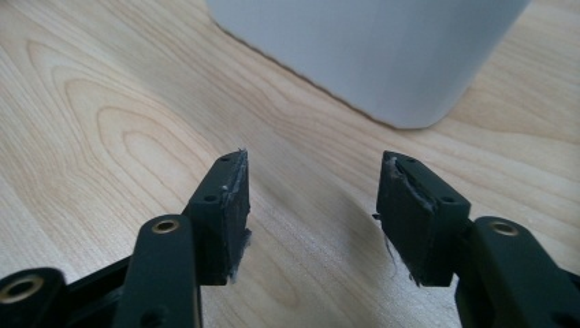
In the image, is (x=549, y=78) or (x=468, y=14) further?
(x=549, y=78)

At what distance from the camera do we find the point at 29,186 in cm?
12.1

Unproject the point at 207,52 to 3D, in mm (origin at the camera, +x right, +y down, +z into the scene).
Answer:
(-45, -60, 161)

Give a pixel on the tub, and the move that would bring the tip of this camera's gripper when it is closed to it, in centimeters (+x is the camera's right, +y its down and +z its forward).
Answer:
(370, 47), offset (2.1, -4.9, -0.4)

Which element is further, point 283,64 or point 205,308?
point 283,64

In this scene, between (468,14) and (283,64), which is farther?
(283,64)

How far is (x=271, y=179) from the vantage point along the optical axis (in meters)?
0.122

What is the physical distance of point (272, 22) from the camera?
134mm

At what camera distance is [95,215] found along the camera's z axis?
115 millimetres

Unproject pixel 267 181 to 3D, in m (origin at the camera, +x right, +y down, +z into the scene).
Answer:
(-0.009, 0.007, 0.122)

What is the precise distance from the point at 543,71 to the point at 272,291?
0.173 meters

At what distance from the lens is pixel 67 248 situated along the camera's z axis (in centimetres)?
10.9

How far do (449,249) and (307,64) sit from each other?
10.0 centimetres

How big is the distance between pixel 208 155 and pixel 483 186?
115 mm

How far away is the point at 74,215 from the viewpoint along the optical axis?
4.54 inches

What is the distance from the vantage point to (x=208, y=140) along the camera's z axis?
0.132 metres

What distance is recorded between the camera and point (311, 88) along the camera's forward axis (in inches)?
5.80

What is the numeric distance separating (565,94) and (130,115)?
210 millimetres
